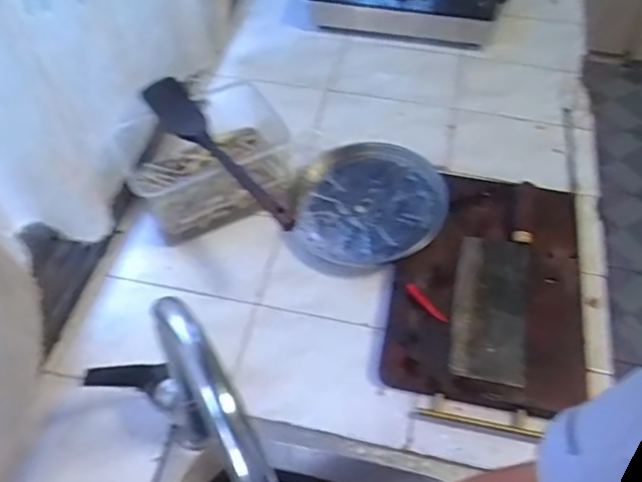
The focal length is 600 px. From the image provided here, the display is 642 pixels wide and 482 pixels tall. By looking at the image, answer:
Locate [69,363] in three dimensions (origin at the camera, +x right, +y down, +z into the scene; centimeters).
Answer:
(-32.3, 15.7, 76.8)

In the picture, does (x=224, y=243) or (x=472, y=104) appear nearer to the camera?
(x=224, y=243)

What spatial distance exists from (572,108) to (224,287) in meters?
0.676

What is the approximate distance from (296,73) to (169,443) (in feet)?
2.140

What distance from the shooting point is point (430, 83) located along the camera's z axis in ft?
3.449

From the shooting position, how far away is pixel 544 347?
0.743 m

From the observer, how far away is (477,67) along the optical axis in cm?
108.2

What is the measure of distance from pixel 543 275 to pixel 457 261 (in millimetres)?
111

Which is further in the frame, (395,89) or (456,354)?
(395,89)

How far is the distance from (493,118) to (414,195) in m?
0.239

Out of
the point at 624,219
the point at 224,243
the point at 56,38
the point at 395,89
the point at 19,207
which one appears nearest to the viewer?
the point at 56,38

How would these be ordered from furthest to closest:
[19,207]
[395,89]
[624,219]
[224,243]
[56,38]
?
[624,219] → [395,89] → [224,243] → [19,207] → [56,38]

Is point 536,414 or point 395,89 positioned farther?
point 395,89

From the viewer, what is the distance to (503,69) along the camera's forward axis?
1083 mm

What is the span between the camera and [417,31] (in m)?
1.080

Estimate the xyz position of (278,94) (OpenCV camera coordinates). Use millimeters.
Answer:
(-73, -250, 1025)

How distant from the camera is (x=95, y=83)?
2.372 feet

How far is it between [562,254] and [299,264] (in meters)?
0.359

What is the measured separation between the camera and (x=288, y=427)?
27.34 inches

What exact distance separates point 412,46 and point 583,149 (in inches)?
13.71

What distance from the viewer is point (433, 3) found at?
3.503ft

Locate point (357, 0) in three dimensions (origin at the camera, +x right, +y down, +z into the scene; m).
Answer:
(0.066, -0.432, 1.076)

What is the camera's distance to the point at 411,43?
1.085 meters
